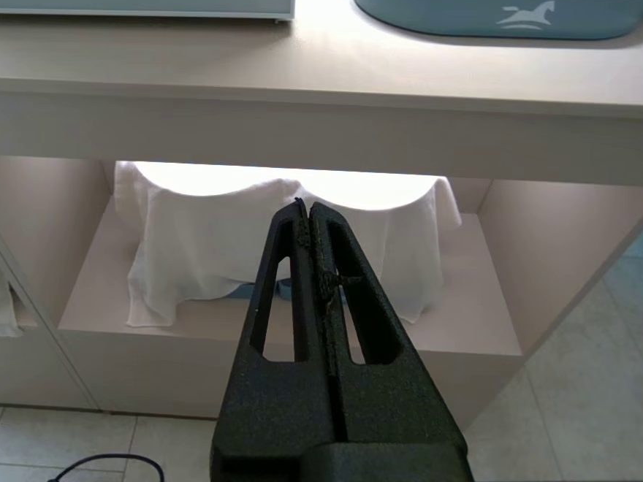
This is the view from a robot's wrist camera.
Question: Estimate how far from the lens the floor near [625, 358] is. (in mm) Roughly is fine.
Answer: 1370 mm.

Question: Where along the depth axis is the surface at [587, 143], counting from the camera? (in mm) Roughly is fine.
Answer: 514 mm.

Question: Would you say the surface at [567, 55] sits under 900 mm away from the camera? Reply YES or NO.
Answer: YES.

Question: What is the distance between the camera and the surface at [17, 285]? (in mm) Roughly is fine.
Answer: 694 mm.

